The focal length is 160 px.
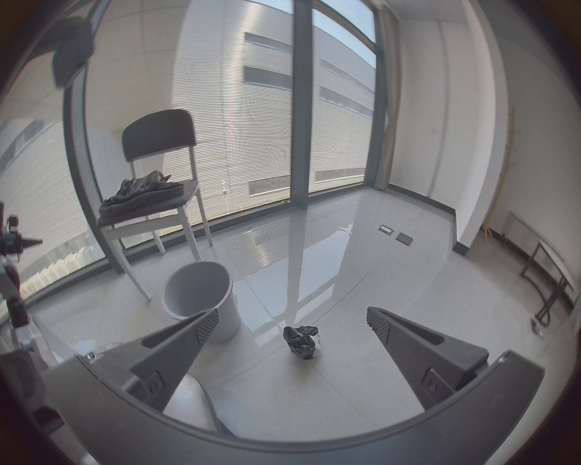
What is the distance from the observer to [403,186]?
2.034 meters

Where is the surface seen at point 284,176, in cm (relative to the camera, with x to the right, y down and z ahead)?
(-4.3, -50.2, 134.7)

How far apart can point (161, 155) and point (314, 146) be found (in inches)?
50.09

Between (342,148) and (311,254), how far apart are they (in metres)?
1.429

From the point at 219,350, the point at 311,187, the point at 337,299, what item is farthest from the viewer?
the point at 311,187

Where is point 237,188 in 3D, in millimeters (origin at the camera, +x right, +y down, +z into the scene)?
(-395, -336, 1139)

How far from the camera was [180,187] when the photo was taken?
452mm

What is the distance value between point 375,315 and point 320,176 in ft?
5.671

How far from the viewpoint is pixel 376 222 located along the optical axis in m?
1.280

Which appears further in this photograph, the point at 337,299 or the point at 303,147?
the point at 303,147

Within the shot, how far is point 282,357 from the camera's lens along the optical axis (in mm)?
449

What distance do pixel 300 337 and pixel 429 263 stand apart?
101.0 centimetres

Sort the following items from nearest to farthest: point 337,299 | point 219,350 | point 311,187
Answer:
1. point 219,350
2. point 337,299
3. point 311,187

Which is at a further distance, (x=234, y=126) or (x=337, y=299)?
(x=234, y=126)

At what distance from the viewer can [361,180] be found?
7.332 ft

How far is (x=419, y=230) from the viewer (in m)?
1.171

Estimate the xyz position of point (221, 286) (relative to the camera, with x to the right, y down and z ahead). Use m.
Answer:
(-0.250, 0.197, 0.536)

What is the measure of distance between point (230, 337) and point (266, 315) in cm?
16.4

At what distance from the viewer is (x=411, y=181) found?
1.910 m

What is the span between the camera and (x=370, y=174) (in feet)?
7.128

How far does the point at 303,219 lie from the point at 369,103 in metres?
1.910

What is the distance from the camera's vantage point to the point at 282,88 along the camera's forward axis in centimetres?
94.4
